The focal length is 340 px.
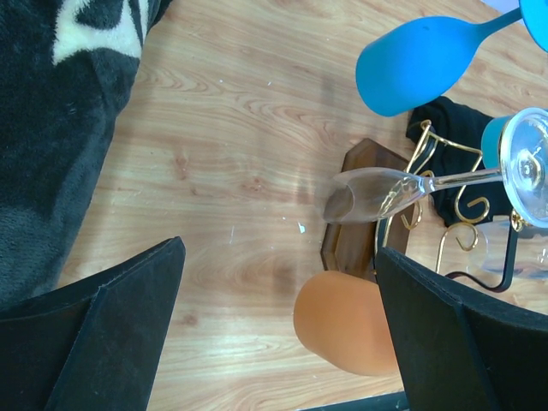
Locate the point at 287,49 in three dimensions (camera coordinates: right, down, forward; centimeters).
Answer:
(1.1, -21.4, 44.7)

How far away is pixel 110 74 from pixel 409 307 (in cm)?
21.7

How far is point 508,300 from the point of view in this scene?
613mm

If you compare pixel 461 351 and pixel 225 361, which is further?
pixel 225 361

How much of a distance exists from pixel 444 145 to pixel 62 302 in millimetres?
555

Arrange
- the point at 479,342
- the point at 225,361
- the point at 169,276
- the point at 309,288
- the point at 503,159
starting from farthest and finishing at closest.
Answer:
the point at 225,361 → the point at 309,288 → the point at 503,159 → the point at 169,276 → the point at 479,342

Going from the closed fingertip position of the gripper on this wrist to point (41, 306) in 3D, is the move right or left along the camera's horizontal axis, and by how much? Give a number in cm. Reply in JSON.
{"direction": "left", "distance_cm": 5.2}

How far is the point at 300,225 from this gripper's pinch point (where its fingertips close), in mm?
286

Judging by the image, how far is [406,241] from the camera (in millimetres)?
499

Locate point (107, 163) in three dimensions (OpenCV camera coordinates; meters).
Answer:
(-0.176, -0.047, 0.341)

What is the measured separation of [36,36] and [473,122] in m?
0.552

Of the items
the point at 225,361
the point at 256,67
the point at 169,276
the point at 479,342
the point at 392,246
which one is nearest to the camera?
the point at 479,342

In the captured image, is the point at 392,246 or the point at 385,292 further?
the point at 392,246

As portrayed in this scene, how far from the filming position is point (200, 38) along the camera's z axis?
0.396 m

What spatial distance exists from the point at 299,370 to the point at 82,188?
0.328 m

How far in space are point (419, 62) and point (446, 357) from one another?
0.281 m

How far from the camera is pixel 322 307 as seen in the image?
28.6 centimetres

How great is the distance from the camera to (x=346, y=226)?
45.3 centimetres

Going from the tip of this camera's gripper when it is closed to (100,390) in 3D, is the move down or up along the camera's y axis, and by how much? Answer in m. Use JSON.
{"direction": "down", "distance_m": 0.028}

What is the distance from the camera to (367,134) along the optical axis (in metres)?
0.496

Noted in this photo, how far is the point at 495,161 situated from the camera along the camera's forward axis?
40.3 cm

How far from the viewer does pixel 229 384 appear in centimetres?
37.7

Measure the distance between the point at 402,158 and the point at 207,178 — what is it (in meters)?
0.300

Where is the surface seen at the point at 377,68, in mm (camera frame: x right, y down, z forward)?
(96, -138, 327)

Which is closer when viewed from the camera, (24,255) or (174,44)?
(24,255)

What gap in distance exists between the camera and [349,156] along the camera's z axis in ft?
1.552

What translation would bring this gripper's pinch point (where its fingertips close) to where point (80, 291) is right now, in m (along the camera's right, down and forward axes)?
(-0.051, 0.003, -0.064)
